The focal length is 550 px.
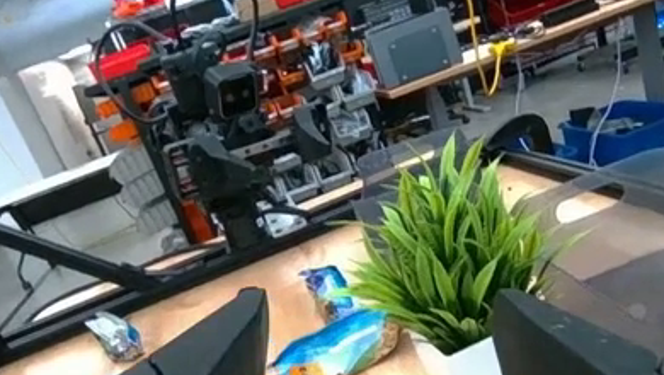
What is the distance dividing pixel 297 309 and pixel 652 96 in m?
3.01

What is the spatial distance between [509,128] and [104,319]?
58.4 cm

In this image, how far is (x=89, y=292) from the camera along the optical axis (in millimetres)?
790

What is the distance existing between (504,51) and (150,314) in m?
2.03

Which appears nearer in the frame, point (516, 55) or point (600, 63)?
point (516, 55)

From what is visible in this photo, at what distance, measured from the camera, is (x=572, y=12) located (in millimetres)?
2560

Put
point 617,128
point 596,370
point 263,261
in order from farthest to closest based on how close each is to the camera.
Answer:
1. point 617,128
2. point 263,261
3. point 596,370

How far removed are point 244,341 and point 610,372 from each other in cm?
5.1

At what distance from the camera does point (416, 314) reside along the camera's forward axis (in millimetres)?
300

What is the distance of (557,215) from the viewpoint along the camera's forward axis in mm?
414

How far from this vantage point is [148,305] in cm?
71.6

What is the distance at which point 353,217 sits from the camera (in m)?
0.76

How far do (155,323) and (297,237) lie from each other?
0.21 metres

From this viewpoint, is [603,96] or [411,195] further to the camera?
[603,96]

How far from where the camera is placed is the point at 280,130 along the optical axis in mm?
602

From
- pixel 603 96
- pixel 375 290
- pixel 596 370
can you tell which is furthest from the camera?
pixel 603 96

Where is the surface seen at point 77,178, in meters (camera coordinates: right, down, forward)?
(-2.000, -0.069, 4.332)

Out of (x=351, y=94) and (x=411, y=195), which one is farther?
(x=351, y=94)

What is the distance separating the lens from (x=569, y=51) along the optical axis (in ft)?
15.63

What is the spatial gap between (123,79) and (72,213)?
2.68 meters

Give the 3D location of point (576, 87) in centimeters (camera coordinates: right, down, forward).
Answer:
(177.5, -71.9, 406.1)

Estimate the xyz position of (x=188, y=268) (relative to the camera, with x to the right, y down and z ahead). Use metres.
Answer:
(-0.190, 0.108, 0.726)

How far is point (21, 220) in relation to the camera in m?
4.36
